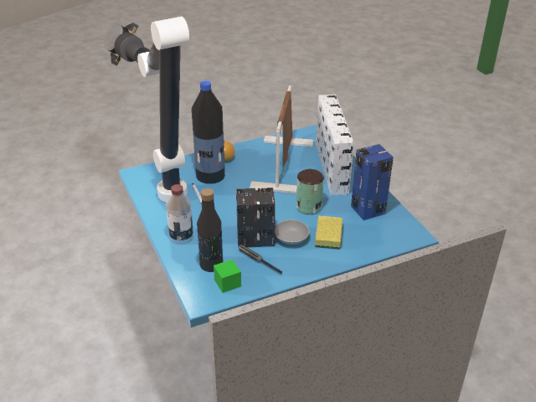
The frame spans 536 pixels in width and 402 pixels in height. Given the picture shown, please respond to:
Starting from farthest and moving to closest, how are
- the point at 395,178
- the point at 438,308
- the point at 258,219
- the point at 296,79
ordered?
1. the point at 296,79
2. the point at 395,178
3. the point at 258,219
4. the point at 438,308

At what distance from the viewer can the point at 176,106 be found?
1751 mm

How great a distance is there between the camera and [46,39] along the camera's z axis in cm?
433.8

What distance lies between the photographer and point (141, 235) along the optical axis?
2812 mm

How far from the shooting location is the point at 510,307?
2.499 m

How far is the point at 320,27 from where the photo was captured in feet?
14.831

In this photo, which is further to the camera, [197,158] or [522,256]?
[522,256]

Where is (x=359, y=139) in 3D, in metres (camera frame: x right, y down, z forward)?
(0.458, -0.308, 3.414)

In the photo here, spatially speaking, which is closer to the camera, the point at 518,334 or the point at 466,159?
the point at 518,334

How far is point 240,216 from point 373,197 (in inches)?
14.95

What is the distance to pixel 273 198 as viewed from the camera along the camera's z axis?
1.743 metres

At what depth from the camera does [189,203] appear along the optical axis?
1768 mm

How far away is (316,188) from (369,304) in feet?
1.464

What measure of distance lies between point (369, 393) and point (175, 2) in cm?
376.9

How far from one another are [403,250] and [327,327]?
1.315 feet

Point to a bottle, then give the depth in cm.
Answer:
(208,136), 193.8 cm

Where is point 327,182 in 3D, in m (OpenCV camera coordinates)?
(0.178, -0.056, 2.032)

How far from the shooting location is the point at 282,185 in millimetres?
2015
